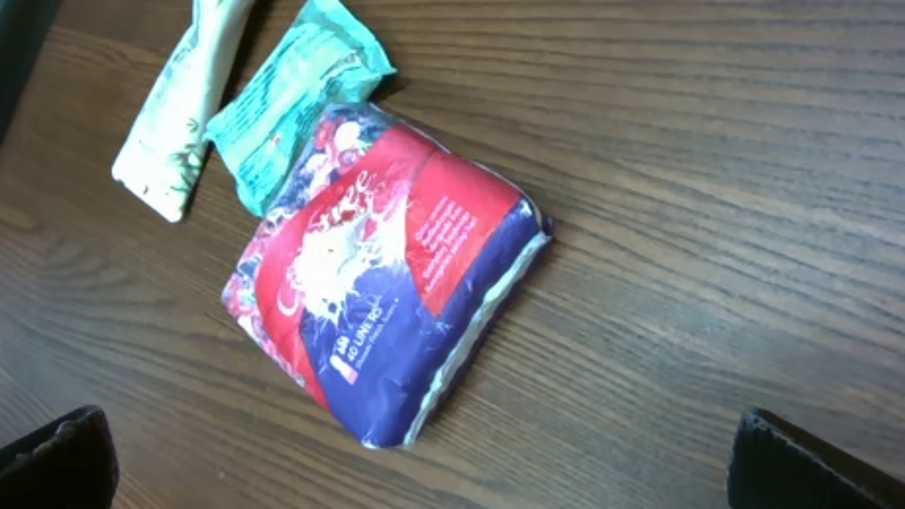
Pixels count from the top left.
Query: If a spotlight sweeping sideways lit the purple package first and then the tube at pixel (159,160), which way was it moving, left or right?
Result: left
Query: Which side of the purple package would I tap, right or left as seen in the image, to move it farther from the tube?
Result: left
